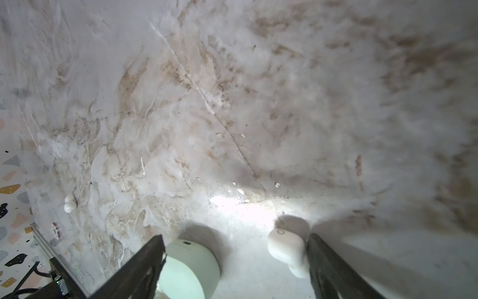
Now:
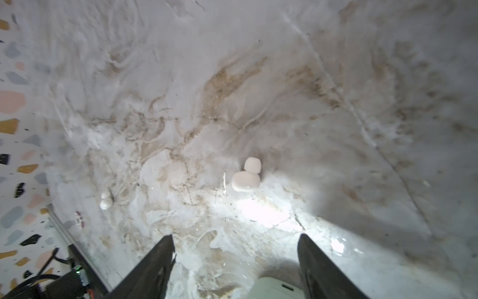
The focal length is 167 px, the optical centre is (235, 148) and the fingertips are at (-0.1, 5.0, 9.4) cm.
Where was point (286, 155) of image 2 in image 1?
[172, 132]
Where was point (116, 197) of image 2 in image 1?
[78, 199]
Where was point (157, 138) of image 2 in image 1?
[97, 138]
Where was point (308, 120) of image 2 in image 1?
[178, 102]
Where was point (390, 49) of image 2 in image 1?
[206, 41]
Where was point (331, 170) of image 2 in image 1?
[196, 138]
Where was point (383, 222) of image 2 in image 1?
[229, 172]
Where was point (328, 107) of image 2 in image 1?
[186, 89]
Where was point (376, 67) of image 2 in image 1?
[202, 55]
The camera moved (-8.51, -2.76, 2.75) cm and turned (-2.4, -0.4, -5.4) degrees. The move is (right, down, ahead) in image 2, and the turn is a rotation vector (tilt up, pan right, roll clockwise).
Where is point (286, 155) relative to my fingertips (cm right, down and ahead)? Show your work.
In image 1: (172, 132)
Lens distortion: small
With the camera's turn undone = (172, 132) rotated by (2.4, 0.4, 5.4) degrees = (175, 119)
Shift in x = 175 - 286 = -111 px
Pixels from centre = 175 - 235 = -60 px
Depth = (focal length × move right - pixels from centre × move ahead) / shift = (167 × (-8.51) - (-60) × 2.75) / (-111) = (-1421.17 - (-165)) / (-111) = -1256.17 / (-111) = 11.3 cm
Right of the camera = (x - centre x) × depth / focal length = (286 - 235) × 11.3 / 167 = 3.5 cm
Down from the camera = (y - centre y) × depth / focal length = (155 - 148) × 11.3 / 167 = 0.5 cm
Offset = (right, down, depth) - fingertips = (3.5, 0.5, 11.3) - (-0.1, 5.0, 9.4) = (3.6, -4.5, 1.9) cm
If I closed now, would that point be between the fingertips? no
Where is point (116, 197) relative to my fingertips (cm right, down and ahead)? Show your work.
In image 1: (78, 199)
Lens distortion: small
With the camera's turn undone = (78, 199) rotated by (2.4, 0.4, 5.4) degrees = (78, 177)
Shift in x = 78 - 116 = -38 px
Pixels from centre = 78 - 235 = -157 px
Depth = (focal length × move right - pixels from centre × move ahead) / shift = (167 × (-8.51) - (-157) × 2.75) / (-38) = (-1421.17 - (-431.75)) / (-38) = -989.42 / (-38) = 26.0 cm
Right of the camera ≈ -18.6 cm
Down from the camera ≈ 7.2 cm
Offset = (right, down, depth) - fingertips = (-18.6, 7.2, 26.0) - (-0.1, 5.0, 9.4) = (-18.5, 2.2, 16.6) cm
If I closed now, would that point be between the fingertips? no
